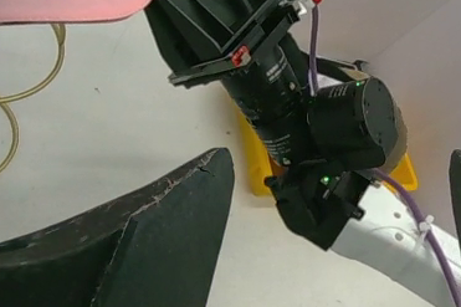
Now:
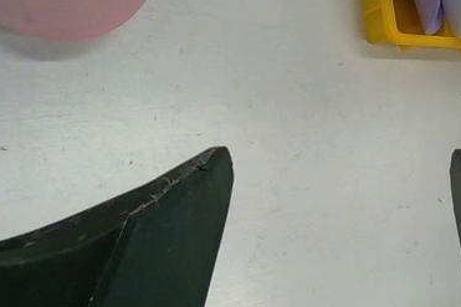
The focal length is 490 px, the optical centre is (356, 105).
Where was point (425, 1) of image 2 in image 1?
hidden
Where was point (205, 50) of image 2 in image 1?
hidden
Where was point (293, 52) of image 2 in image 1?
hidden
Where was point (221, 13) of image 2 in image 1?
[126, 180]
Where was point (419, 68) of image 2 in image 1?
hidden
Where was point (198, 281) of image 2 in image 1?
on the gripper
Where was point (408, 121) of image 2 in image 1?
[294, 258]
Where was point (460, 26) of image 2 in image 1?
hidden
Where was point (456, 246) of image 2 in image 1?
out of view
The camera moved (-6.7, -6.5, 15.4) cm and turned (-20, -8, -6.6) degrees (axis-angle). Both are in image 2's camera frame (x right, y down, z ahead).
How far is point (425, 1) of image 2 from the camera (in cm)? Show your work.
Match in image 1: hidden, so can't triangulate
Depth ≈ 57.2 cm
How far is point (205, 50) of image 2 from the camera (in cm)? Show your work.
Match in image 1: hidden, so can't triangulate
Depth ≈ 49.8 cm
